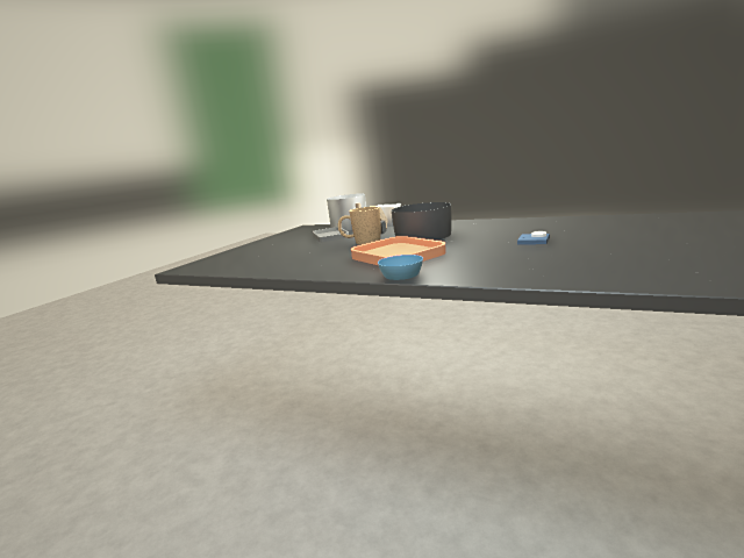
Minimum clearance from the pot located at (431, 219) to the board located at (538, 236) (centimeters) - 22 centimetres
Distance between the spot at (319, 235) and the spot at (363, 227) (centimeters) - 30 centimetres
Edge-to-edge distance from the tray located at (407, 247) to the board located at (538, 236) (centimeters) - 18 centimetres
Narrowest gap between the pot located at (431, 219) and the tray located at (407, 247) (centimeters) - 3 centimetres
